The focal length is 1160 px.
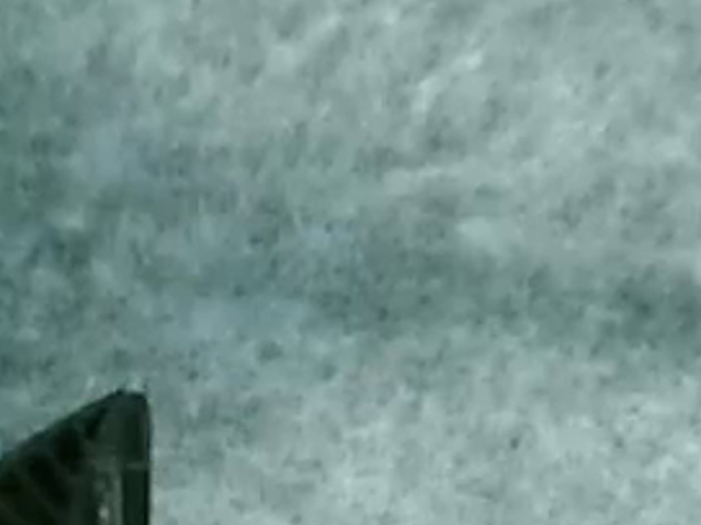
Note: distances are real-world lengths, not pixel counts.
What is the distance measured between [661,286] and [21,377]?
0.247 feet

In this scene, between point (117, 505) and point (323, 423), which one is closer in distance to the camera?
point (117, 505)

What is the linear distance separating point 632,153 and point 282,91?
41 mm

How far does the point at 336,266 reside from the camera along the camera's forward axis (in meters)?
0.135

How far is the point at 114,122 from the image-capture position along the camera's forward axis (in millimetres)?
130

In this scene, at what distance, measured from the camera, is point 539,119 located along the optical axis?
0.135 m

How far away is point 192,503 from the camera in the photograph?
13.7 centimetres

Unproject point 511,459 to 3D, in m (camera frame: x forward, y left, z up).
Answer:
(0.141, -0.019, -0.023)

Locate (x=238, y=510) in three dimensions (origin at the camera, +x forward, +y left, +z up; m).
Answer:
(0.138, 0.013, -0.029)

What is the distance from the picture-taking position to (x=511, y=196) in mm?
136

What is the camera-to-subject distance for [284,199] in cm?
13.3

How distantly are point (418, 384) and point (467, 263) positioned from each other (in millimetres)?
15

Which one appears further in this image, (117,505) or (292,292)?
(292,292)

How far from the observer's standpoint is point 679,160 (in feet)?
0.452

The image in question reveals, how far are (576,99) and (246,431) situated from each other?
0.178 feet

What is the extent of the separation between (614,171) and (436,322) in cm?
2.7

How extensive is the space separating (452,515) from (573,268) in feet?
0.107

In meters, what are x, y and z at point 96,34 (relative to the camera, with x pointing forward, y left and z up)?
(0.128, 0.029, 0.026)

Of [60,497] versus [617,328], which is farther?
[617,328]

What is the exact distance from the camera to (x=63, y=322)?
0.433ft

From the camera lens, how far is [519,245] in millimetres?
137
